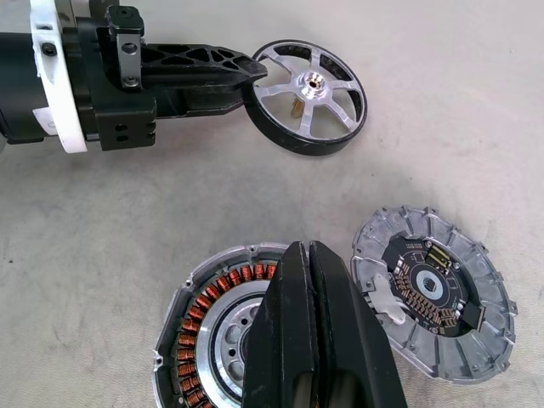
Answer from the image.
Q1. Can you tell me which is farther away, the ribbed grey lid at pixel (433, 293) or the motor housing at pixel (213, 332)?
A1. ribbed grey lid

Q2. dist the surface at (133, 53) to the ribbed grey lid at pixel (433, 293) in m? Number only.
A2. 0.175

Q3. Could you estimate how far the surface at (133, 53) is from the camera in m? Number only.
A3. 0.141

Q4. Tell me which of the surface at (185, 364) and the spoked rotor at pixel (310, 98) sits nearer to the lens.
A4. surface at (185, 364)

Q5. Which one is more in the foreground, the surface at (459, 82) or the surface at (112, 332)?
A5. surface at (112, 332)

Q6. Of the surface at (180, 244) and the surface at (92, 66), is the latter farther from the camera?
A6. no

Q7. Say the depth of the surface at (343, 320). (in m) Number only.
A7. 0.067

